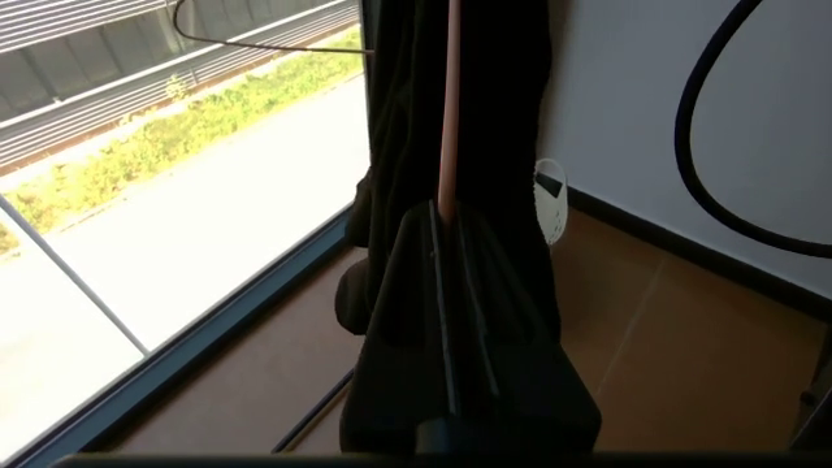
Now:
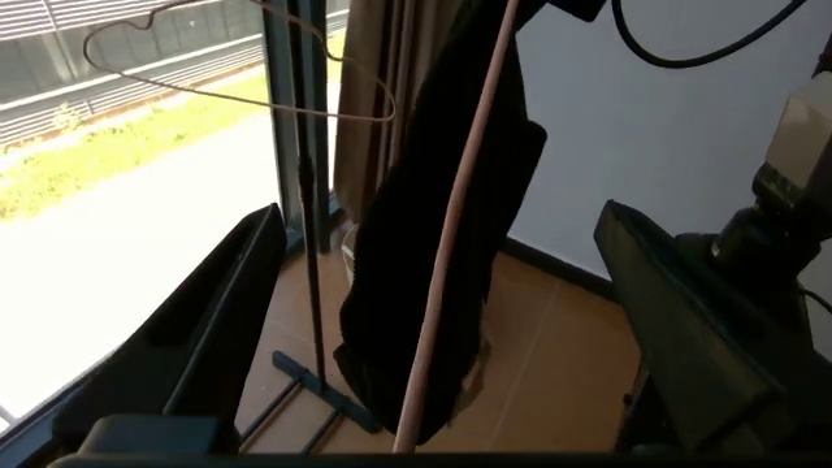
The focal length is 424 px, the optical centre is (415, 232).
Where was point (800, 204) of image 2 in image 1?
out of view
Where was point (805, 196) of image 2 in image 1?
out of view
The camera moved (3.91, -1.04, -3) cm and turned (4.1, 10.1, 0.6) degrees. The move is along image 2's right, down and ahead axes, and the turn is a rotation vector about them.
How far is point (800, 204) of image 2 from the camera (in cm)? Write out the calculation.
In image 1: out of view, so can't triangulate
Depth by eye ≈ 41.1 cm
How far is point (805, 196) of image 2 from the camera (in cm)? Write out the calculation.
In image 1: out of view, so can't triangulate
Depth by eye ≈ 39.5 cm
